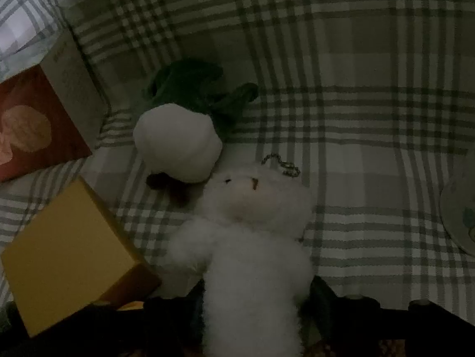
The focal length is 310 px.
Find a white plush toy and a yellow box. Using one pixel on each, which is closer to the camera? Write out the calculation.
White plush toy: pixel (252, 212), depth ≈ 12.8 cm
Yellow box: pixel (73, 257), depth ≈ 15.0 cm
Comparison: 12.8 < 15.0
Closer: white plush toy
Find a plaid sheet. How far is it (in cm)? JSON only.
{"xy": [379, 48], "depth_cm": 16.9}
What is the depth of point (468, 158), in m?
0.144
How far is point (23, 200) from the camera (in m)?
0.210
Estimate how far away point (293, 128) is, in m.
0.215
